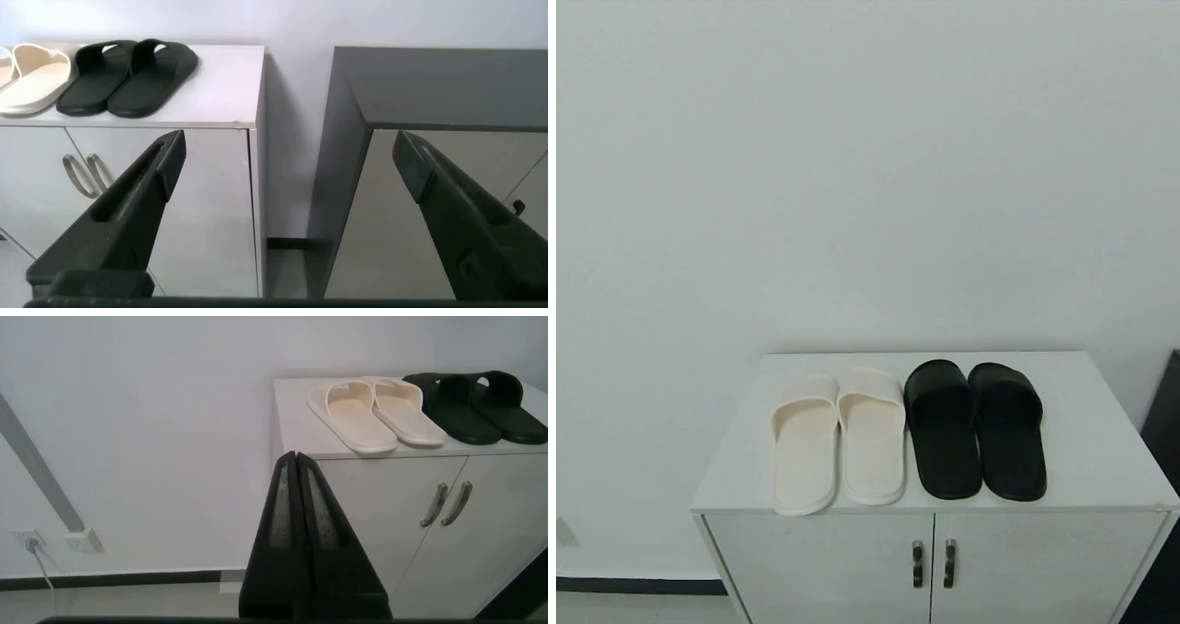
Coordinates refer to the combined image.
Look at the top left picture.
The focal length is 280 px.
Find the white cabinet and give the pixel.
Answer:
(175,198)

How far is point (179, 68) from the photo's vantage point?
1.709 feet
